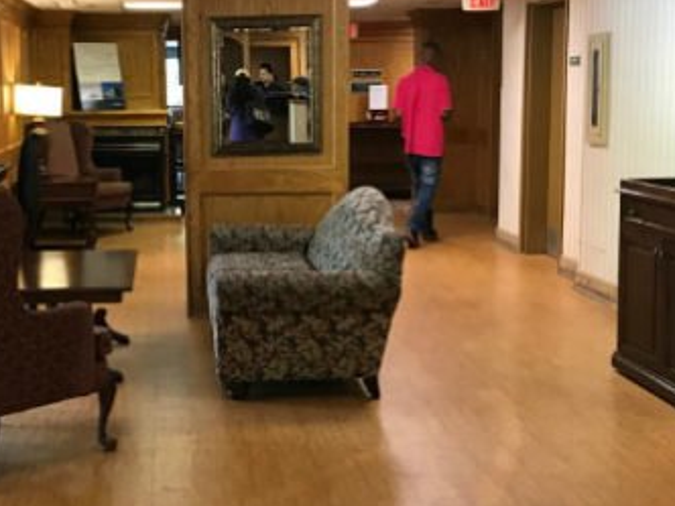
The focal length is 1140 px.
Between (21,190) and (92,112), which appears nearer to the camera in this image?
(21,190)

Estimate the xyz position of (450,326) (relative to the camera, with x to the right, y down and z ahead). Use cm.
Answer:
(66, 43, 681)

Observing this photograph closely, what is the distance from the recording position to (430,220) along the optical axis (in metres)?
10.4

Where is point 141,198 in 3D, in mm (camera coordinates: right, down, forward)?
(-2139, -599, 12267)

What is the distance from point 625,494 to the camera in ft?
13.3

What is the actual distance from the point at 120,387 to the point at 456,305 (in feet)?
9.18

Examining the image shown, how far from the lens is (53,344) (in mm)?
4059

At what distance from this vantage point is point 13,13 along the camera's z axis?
9.95m

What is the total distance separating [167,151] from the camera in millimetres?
12054

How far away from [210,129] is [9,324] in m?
3.17

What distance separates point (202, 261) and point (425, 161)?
340 centimetres

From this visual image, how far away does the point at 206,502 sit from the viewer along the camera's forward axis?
3842 millimetres

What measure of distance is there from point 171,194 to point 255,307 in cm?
759

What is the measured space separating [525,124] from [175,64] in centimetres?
464

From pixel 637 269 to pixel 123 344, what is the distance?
2.68m

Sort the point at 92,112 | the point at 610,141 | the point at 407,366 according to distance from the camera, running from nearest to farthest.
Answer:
the point at 407,366 < the point at 610,141 < the point at 92,112

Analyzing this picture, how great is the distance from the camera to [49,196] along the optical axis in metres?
9.51

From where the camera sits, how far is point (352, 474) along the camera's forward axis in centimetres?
418

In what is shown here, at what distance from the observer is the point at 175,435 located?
4589 millimetres

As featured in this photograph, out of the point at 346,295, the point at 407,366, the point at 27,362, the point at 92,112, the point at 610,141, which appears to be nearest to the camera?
the point at 27,362

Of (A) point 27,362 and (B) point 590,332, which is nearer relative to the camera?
(A) point 27,362

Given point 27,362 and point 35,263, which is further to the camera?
point 35,263

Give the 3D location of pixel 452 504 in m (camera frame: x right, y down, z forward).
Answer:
(0.38, 0.85, 3.91)
